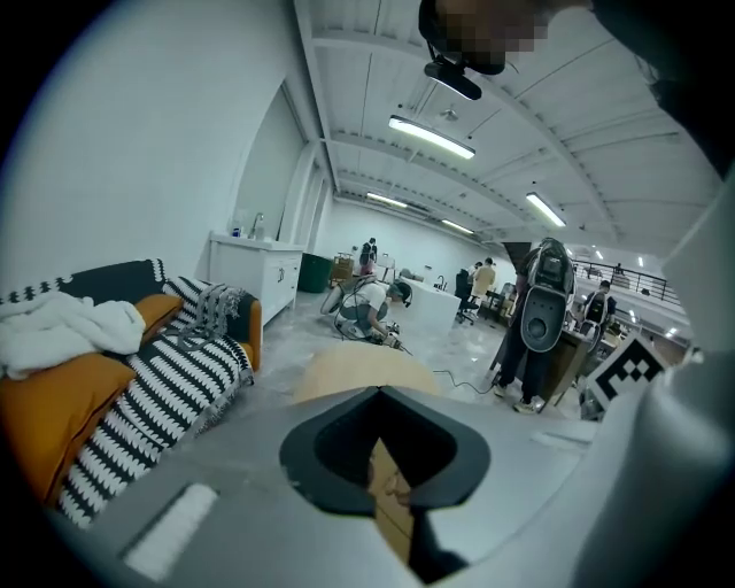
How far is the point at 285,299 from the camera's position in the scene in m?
1.652

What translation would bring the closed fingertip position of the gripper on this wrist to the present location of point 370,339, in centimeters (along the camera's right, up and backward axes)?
(-5.4, -35.1, -164.2)

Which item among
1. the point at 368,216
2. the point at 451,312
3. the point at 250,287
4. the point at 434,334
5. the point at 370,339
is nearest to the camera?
the point at 250,287

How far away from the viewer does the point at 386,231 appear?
4444mm

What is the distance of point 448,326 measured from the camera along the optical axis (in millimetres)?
2781

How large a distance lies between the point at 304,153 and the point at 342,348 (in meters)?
3.194

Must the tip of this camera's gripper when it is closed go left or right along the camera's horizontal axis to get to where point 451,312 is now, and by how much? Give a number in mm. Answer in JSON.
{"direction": "right", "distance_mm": 1266}

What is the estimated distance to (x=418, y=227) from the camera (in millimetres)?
4421

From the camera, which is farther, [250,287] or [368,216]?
[368,216]

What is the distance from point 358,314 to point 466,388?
121.5 cm

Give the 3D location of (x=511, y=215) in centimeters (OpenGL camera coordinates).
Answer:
(315.4, 196.0, -318.1)

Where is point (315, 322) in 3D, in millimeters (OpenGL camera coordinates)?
(-653, -244, -1844)

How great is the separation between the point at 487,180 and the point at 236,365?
4.071 m

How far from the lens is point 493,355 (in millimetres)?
2145

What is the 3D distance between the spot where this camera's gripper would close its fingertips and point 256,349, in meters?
0.831

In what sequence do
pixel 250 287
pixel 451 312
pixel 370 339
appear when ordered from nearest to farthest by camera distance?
pixel 250 287 < pixel 370 339 < pixel 451 312

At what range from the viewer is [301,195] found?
8.108 feet

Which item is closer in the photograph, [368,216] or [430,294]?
[430,294]

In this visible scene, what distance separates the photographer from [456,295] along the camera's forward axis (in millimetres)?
3611

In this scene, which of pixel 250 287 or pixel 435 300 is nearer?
pixel 250 287

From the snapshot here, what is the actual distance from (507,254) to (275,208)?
593.4cm

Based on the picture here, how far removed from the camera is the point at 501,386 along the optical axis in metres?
1.333

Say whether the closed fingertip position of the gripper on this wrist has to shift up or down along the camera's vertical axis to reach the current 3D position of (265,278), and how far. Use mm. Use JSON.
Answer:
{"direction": "up", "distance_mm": 204}

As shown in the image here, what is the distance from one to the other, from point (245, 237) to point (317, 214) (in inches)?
121.15

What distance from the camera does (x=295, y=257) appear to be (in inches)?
66.41

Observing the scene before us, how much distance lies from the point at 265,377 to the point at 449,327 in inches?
106.05

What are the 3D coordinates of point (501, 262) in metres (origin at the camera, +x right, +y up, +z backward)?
(3.680, 1.098, -4.376)
